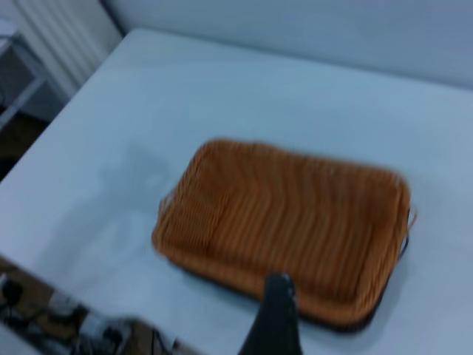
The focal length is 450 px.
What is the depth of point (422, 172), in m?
0.68
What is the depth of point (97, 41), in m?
1.11
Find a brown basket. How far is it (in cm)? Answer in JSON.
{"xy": [288, 214], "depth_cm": 68.1}
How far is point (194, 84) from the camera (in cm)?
91.2
